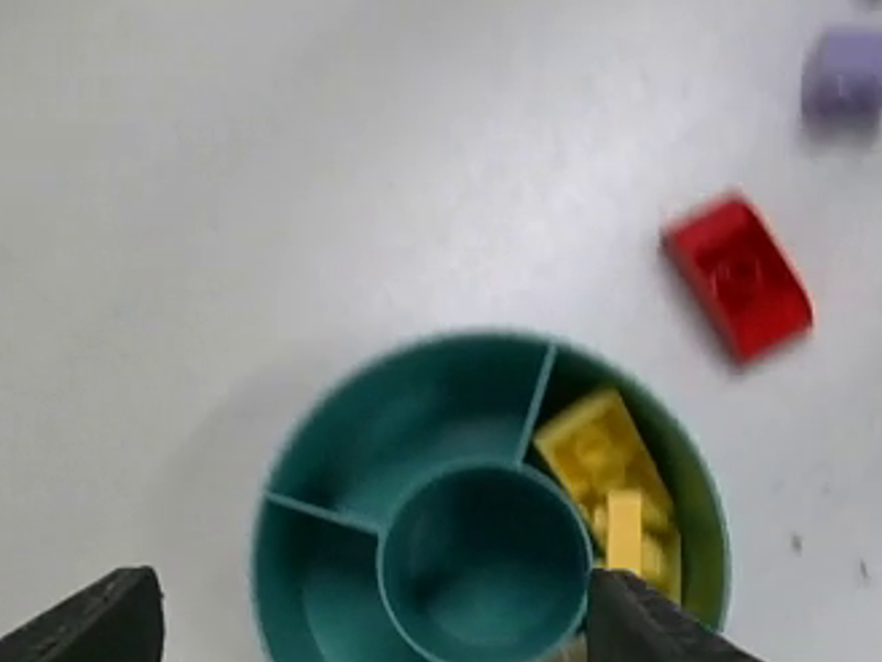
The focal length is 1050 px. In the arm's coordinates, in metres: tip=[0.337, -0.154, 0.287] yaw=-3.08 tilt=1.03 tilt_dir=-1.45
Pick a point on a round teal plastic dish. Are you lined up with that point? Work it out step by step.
Round teal plastic dish: pixel (462, 574)
Going straight down, the gripper lands at: (460, 607)
Offset right in the picture ≈ 0.002 m
Offset up in the picture ≈ 0.012 m
Picture right, in the arm's axes = (cos(yaw), sin(yaw)) = (cos(-3.08), sin(-3.08)) = (-0.998, -0.062)
Picture up, in the arm's axes = (-sin(yaw), cos(yaw)) = (0.062, -0.998)
Move = offset right × picture right + offset up × picture up = 0.002 × (-0.998, -0.062) + 0.012 × (0.062, -0.998) = (-0.001, -0.012) m
Goal = tip + move = (0.337, -0.154) + (-0.001, -0.012) = (0.336, -0.166) m
Distance to move = √((-0.001)² + (-0.012)²) = 0.012 m
Lined up (within 0.02 m)? 0.012 < 0.02, so yes
